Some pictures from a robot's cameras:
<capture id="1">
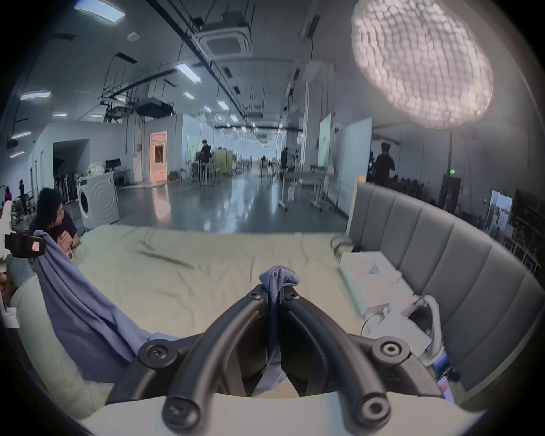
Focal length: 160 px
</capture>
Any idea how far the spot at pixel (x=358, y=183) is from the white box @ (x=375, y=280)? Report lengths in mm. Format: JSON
{"estimate_mm": 622}
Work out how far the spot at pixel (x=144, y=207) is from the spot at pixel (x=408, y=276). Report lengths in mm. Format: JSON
{"estimate_mm": 4171}
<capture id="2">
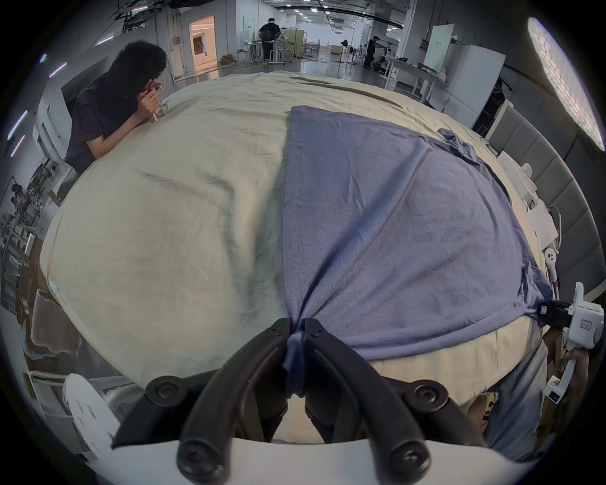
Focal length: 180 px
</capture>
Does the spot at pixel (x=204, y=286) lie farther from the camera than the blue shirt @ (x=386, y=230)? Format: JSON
{"estimate": false}
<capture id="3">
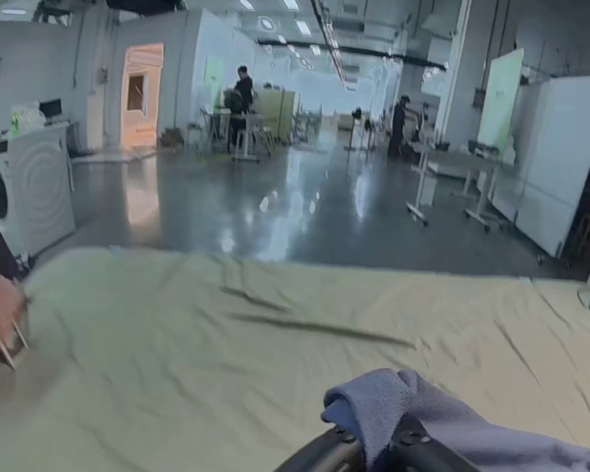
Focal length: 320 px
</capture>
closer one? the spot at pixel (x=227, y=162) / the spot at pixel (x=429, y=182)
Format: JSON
{"estimate": "spot at pixel (x=429, y=182)"}
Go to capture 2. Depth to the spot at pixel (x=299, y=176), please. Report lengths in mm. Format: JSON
{"estimate_mm": 220}
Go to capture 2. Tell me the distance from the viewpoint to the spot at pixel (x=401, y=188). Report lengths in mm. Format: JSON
{"estimate_mm": 223}
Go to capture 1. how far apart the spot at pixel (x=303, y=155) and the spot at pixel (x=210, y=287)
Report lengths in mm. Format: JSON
{"estimate_mm": 5749}
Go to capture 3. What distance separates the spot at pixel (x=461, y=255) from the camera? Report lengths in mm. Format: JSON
{"estimate_mm": 2300}
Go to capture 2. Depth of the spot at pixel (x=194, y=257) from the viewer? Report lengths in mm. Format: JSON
{"estimate_mm": 161}
